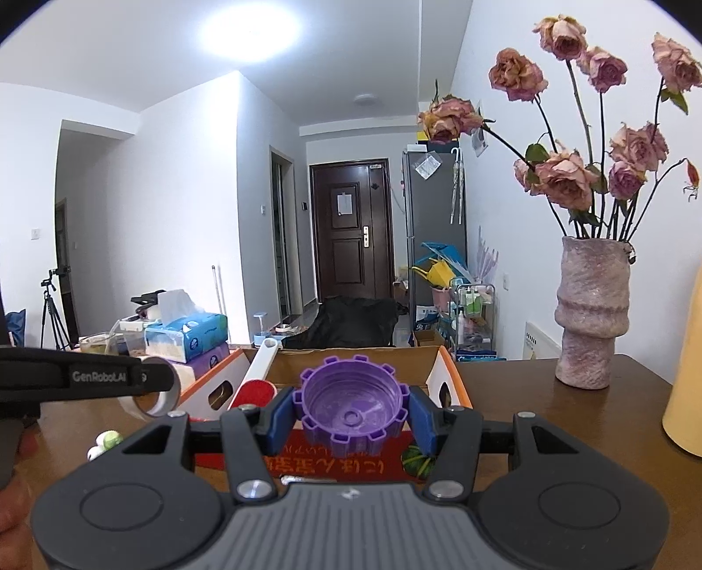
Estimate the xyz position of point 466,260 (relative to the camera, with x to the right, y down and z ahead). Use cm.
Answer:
(105.3, -52.0, 287.9)

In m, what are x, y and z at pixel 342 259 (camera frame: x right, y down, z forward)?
(-0.146, -0.860, 4.861)

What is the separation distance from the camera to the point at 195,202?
2.669m

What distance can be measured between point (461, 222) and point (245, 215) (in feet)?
6.587

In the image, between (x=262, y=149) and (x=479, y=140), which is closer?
(x=479, y=140)

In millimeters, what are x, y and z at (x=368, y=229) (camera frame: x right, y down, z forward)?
(238, -1290, 4700)

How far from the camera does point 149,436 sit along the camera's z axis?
0.073m

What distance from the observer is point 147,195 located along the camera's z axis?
272.8 centimetres

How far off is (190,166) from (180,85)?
3.085ft

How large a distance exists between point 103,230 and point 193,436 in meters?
4.170

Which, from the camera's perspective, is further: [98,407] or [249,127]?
[249,127]

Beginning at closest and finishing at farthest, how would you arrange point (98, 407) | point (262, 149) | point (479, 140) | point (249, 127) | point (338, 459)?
1. point (338, 459)
2. point (98, 407)
3. point (479, 140)
4. point (249, 127)
5. point (262, 149)

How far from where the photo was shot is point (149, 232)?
9.236ft

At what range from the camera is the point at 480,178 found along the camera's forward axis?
2.115 metres

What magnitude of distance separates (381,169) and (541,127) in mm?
3745

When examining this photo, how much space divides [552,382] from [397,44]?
3.001 metres

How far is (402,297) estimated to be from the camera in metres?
4.325

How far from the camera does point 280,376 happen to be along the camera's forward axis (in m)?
0.531

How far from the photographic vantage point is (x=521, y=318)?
1497 mm

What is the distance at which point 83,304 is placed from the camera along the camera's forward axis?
3223 millimetres

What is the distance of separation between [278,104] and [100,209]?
2512mm

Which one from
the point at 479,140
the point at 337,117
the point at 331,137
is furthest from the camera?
the point at 331,137

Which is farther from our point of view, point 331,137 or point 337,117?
point 331,137
